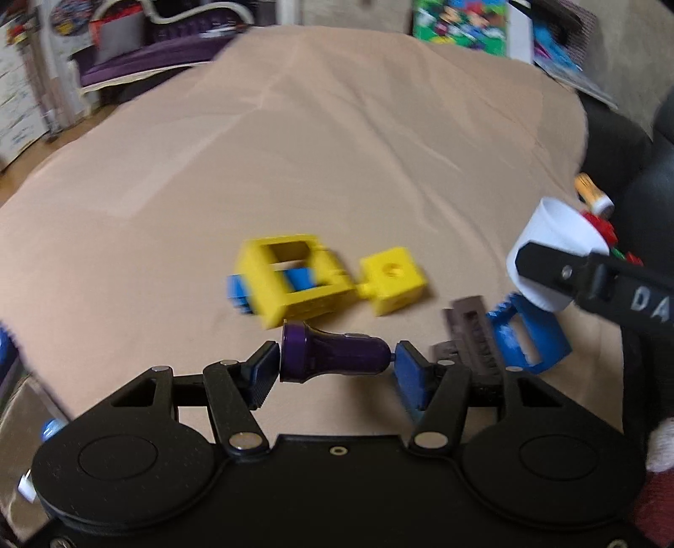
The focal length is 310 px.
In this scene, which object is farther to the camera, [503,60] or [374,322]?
[503,60]

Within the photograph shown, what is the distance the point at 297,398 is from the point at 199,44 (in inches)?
63.03

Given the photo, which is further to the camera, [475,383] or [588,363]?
[588,363]

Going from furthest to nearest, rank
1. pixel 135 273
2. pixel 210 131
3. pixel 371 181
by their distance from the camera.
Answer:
pixel 210 131
pixel 371 181
pixel 135 273

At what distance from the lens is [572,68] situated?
1.978 ft

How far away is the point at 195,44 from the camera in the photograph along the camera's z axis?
108.4cm

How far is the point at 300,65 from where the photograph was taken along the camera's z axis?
48.7 cm

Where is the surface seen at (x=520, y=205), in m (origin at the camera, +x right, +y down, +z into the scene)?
(0.229, -0.088, 0.347)

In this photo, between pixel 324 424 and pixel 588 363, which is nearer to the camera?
pixel 324 424

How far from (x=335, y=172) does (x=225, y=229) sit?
0.136 m

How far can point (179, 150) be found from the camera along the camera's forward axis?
39.3 cm

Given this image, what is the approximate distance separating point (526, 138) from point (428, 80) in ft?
0.679

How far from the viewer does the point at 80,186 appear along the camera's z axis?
1.238ft

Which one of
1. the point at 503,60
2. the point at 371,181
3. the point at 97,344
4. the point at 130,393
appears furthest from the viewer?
the point at 503,60

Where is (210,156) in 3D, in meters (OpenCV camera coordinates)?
(-0.172, -0.156, 0.370)

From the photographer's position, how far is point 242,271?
22.3 cm

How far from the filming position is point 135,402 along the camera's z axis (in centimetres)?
7.4

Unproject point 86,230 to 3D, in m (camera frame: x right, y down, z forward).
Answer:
(-0.328, -0.057, 0.306)

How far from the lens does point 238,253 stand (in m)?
0.274

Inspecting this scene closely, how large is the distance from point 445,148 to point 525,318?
0.971 feet

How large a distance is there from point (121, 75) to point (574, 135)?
2.074m

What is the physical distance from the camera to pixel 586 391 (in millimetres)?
210

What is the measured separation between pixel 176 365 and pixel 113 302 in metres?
0.106
